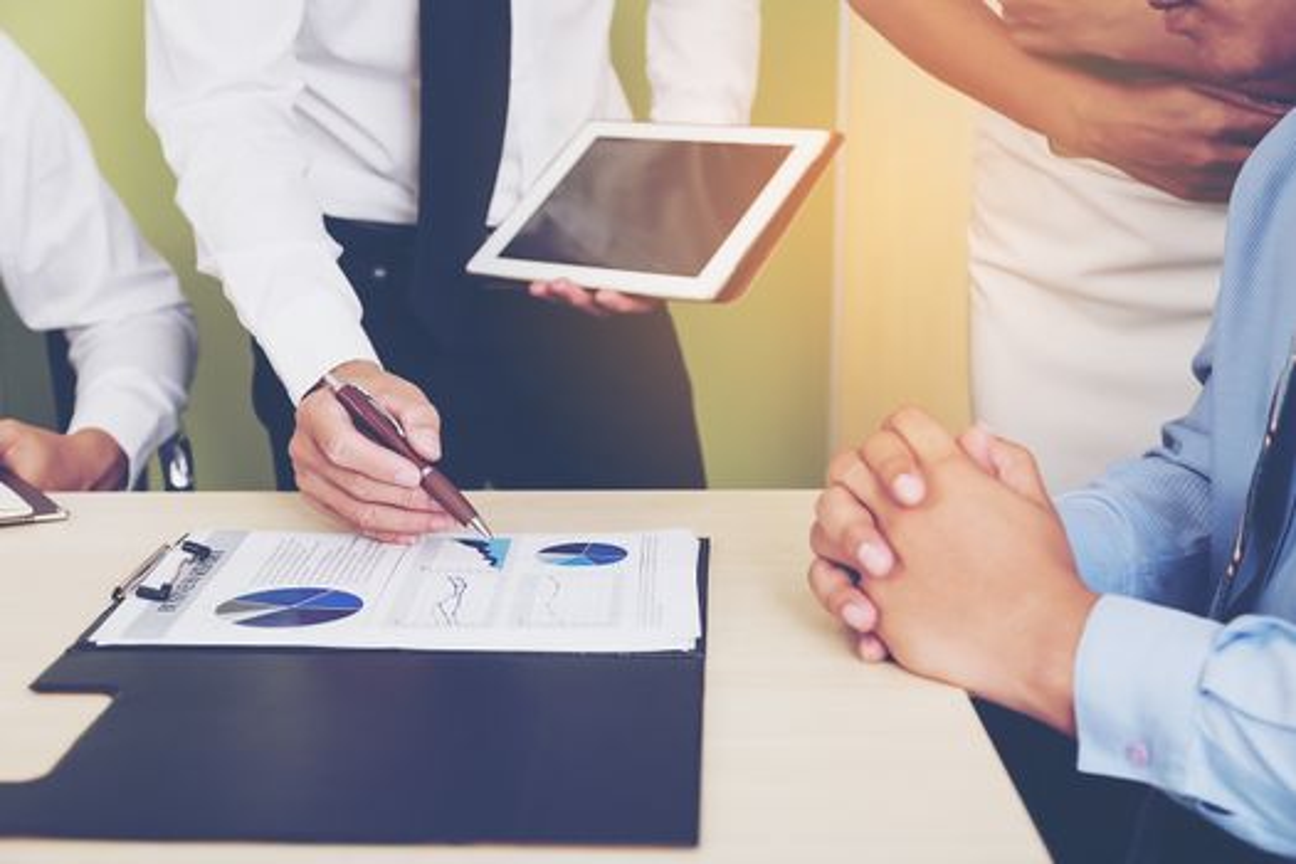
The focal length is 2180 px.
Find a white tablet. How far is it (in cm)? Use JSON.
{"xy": [660, 208], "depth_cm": 145.5}
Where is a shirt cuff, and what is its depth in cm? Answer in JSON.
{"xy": [1141, 692], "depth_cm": 99.1}
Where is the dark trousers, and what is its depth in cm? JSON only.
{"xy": [519, 378], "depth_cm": 161.5}
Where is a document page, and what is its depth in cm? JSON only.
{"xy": [423, 596], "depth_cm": 111.8}
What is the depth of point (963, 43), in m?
1.541
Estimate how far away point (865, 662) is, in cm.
106.9
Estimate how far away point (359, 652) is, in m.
1.055
